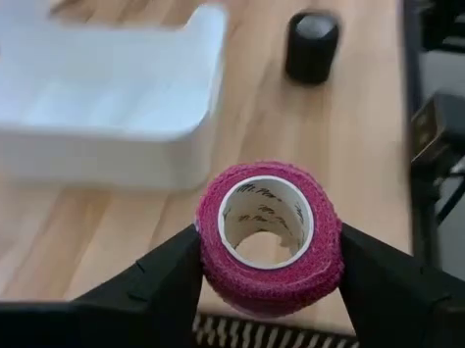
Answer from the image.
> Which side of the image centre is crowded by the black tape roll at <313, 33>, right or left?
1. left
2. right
2
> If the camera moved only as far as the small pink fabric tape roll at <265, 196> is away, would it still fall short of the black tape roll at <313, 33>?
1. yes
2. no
1
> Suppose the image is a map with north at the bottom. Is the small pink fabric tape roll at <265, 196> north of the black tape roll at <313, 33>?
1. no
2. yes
2
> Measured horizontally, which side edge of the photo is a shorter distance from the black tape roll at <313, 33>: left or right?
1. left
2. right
2
